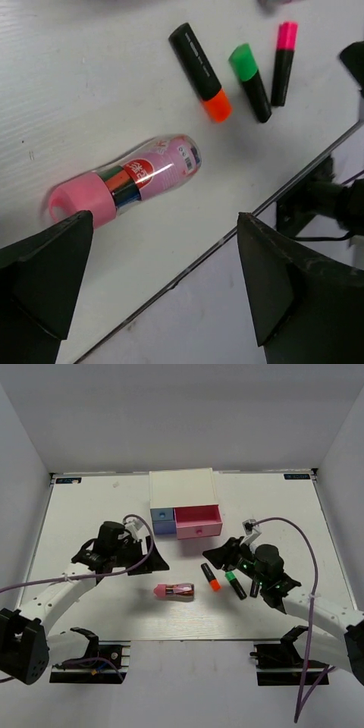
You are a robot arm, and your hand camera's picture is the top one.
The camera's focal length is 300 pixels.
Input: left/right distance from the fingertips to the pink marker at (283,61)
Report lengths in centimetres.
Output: Taken left-right from the claw, the pink marker at (283,61) is located 14.7 cm to the right.
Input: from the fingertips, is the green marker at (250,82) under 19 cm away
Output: no
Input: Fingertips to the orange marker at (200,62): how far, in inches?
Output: Right now, the orange marker at (200,62) is 7.7 in from the gripper tips.
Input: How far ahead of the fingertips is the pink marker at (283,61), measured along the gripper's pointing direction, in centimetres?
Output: Counting only the direction the gripper points, the pink marker at (283,61) is ahead of the jaw tips by 28.9 cm.
